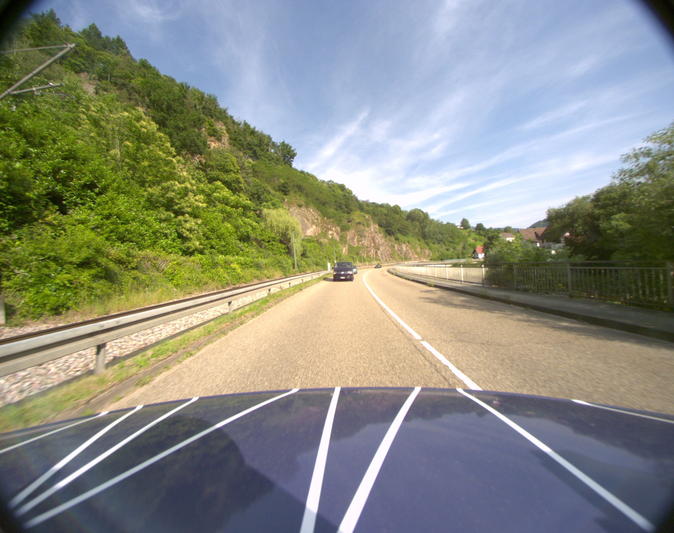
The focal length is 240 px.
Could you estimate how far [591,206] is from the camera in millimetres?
43121

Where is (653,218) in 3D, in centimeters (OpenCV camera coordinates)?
(728, -117, 547)

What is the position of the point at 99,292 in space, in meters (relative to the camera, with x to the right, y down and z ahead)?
(-9.19, 0.89, 9.11)

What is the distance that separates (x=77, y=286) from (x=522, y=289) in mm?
16876

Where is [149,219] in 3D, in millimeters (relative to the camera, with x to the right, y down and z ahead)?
(-12802, -3327, 16015)

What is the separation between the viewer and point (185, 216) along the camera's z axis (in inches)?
908

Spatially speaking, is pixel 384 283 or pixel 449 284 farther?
pixel 384 283

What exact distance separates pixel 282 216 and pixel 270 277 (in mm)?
22517

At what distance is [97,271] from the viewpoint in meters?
9.48

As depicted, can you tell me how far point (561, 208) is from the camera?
49.1 m

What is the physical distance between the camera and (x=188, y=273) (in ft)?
49.9

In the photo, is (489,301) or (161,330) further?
(489,301)

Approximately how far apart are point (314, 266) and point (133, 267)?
43.6m

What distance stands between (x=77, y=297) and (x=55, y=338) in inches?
143

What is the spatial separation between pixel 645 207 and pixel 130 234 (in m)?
21.6

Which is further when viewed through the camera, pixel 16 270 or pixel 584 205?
pixel 584 205

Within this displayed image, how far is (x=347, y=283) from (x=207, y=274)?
11.3 meters

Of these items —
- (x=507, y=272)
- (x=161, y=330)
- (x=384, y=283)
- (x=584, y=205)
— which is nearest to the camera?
(x=161, y=330)

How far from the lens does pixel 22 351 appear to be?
5.14 m

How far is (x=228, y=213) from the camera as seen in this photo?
30455mm

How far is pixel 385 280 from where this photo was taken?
23767 millimetres

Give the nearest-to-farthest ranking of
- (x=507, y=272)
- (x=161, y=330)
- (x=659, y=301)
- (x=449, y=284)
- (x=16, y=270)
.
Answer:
(x=161, y=330)
(x=659, y=301)
(x=16, y=270)
(x=507, y=272)
(x=449, y=284)

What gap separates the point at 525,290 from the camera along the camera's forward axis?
10.2 metres
